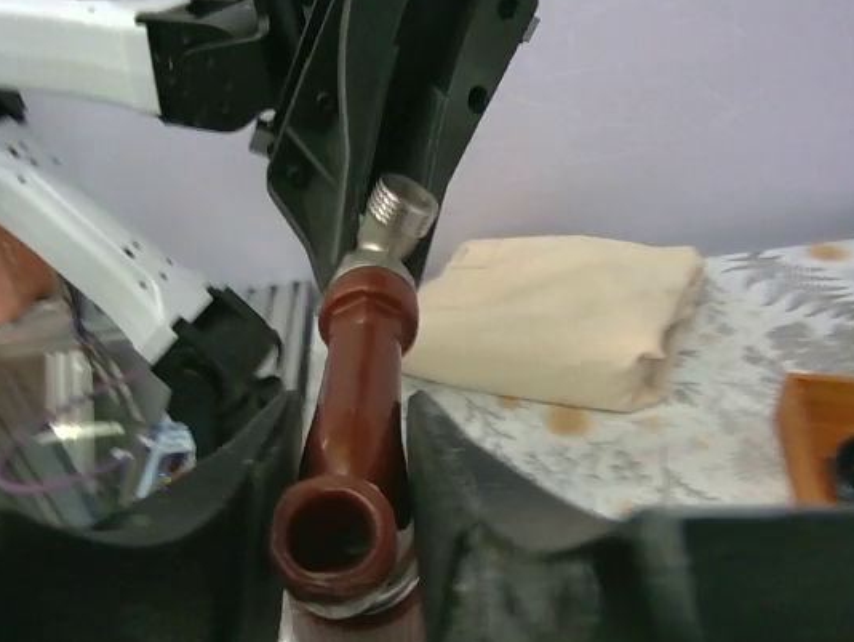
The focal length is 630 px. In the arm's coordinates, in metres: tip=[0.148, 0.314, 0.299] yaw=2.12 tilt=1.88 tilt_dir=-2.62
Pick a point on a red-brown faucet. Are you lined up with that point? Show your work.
Red-brown faucet: pixel (341, 525)
Where the gripper would land if lowered straight down: (353, 404)
Offset right in the picture ~ 0.000 m
Offset up in the picture ~ -0.046 m
Picture right, in the arm's axes = (cos(yaw), sin(yaw)) = (cos(2.12), sin(2.12)) = (-0.522, 0.853)
Picture up, in the arm's axes = (-sin(yaw), cos(yaw)) = (-0.853, -0.522)
Move = offset right * picture right + offset up * picture up = 0.000 * (-0.522, 0.853) + (-0.046) * (-0.853, -0.522) = (0.039, 0.024) m
New position = tip + move = (0.148, 0.314) + (0.039, 0.024) = (0.187, 0.338) m
Distance to move = sqrt(0.039**2 + 0.024**2) = 0.046 m
Lined up (within 0.02 m)? 0.046 >= 0.02, so no
